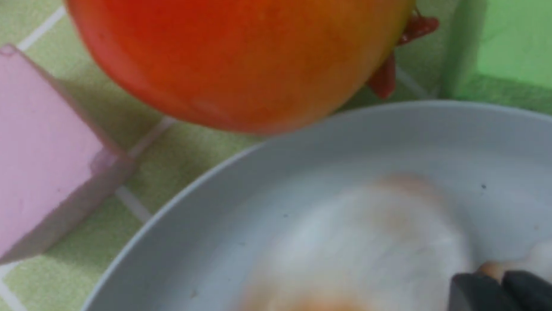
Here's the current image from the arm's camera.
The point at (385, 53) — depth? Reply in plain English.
About 111mm.
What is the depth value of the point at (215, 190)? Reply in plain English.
132mm.
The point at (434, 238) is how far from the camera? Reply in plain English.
Close to 131mm.
